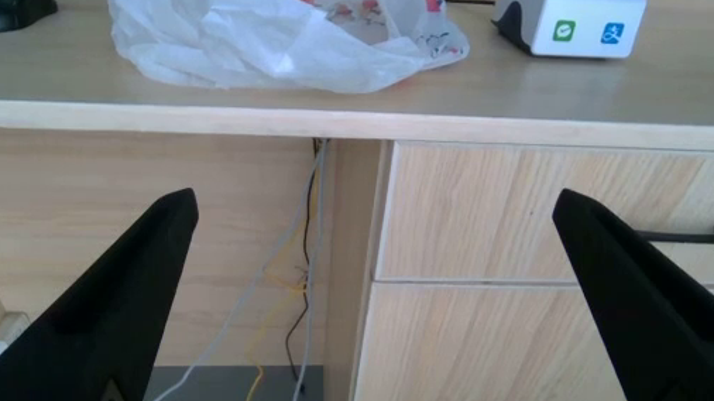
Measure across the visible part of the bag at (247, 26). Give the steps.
True size ≈ 28.1 cm
Opposite edges: (113, 26), (456, 26)
Size in the image = 456 - 113 = 343 px
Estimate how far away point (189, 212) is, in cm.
12.6
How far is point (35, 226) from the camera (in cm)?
91.8
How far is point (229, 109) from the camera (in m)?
0.309
